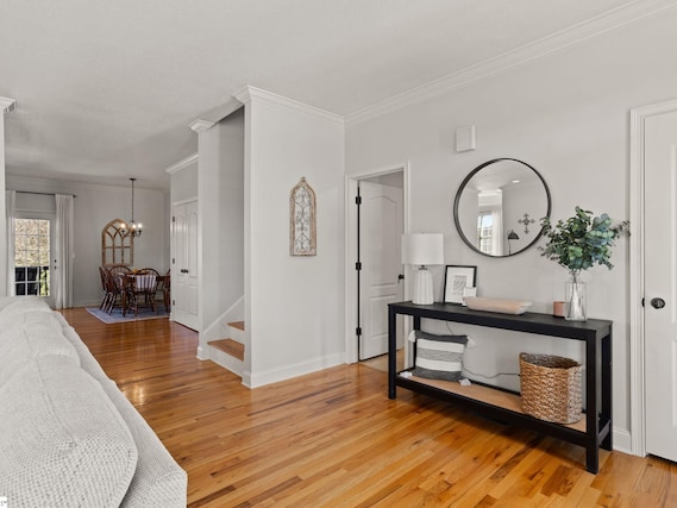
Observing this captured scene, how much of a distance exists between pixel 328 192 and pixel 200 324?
6.73 feet

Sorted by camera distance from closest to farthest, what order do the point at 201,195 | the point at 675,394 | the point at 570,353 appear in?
the point at 675,394 → the point at 570,353 → the point at 201,195

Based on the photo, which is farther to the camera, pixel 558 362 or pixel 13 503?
pixel 558 362

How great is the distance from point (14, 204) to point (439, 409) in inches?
328

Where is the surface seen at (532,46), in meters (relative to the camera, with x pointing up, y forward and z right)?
(1.40, 2.72, 1.31)

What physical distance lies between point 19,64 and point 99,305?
6.68m

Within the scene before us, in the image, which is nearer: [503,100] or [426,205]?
[503,100]

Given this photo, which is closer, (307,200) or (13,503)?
(13,503)

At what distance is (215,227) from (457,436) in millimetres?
3365

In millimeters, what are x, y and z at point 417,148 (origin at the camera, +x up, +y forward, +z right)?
(922, 3549, 687)

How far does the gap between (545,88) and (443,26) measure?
82cm

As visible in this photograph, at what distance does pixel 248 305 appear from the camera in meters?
3.63

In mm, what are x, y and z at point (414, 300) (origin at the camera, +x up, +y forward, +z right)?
(-373, 3274, 614)

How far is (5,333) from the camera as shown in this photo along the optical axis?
5.40 ft

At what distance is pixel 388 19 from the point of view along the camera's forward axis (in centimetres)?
248

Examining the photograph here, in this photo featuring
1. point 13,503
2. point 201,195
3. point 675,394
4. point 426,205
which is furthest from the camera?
point 201,195

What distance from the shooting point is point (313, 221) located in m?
4.04

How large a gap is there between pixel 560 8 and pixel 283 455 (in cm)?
306

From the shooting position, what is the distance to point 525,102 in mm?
2817

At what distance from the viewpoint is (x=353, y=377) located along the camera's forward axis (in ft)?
12.5

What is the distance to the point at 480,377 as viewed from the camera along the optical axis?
310 cm

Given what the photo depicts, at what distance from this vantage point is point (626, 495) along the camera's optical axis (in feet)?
6.38

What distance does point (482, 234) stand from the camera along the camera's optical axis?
3.05 metres
